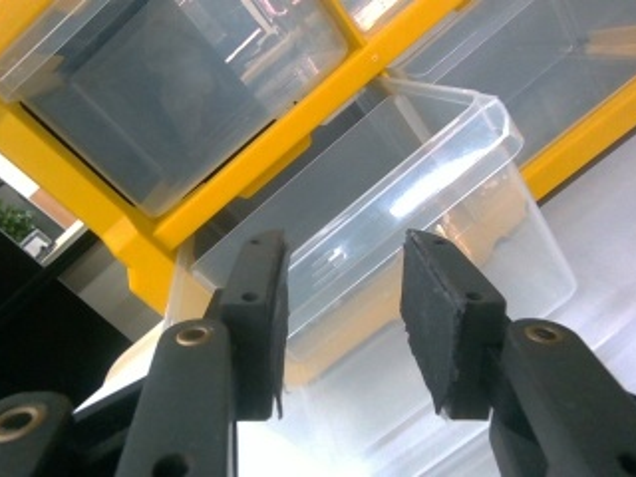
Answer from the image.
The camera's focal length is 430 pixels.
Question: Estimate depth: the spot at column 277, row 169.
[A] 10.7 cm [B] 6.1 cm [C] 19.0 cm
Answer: [C]

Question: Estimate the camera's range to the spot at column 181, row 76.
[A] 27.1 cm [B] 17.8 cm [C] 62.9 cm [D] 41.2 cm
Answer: [B]

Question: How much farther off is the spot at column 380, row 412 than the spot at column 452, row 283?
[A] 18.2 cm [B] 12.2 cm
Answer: [B]

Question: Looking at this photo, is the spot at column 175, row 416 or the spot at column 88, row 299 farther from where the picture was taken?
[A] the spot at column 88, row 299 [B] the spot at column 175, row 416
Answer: [A]

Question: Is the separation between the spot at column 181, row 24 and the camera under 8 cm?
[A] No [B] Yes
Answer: [A]

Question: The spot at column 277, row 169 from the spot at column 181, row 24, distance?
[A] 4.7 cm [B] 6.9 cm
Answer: [B]

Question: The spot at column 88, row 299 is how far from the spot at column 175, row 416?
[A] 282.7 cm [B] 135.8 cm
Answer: [B]

